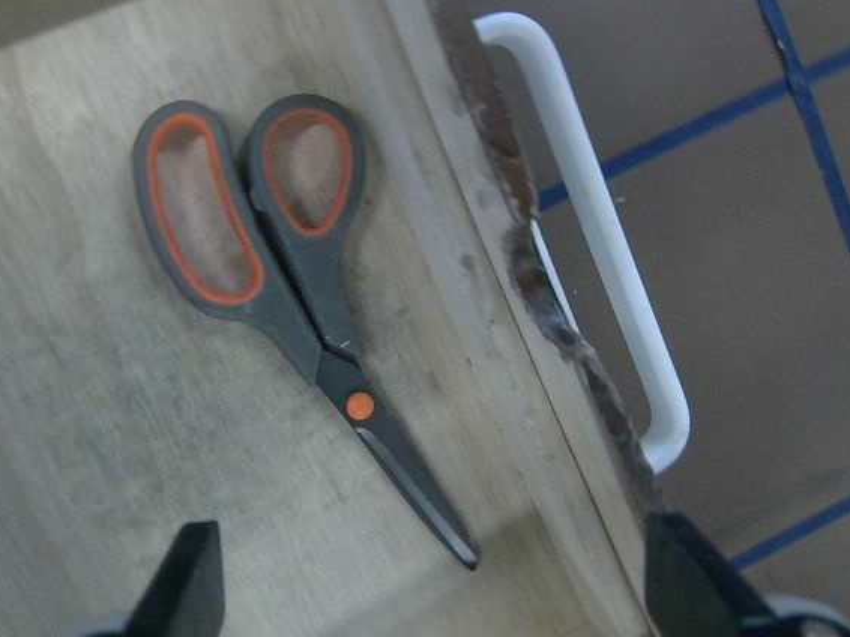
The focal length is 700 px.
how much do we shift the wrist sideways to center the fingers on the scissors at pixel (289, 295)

left 42 millimeters

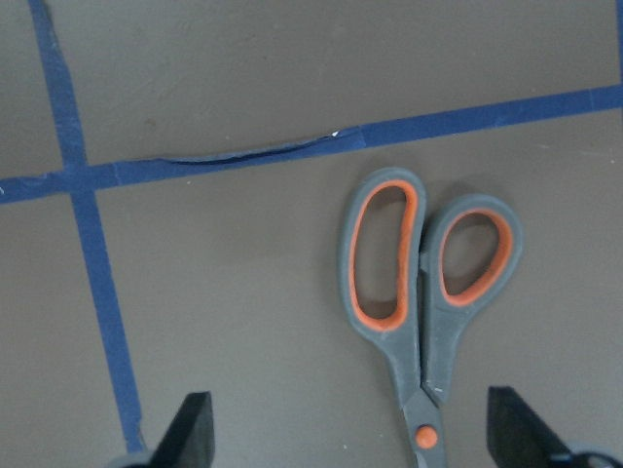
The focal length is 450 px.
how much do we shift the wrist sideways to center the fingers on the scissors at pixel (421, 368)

right 36 millimeters

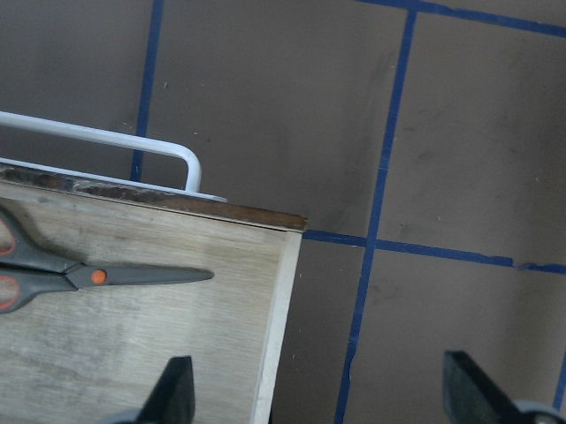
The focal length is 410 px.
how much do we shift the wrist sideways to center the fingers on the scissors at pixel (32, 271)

left 194 millimeters

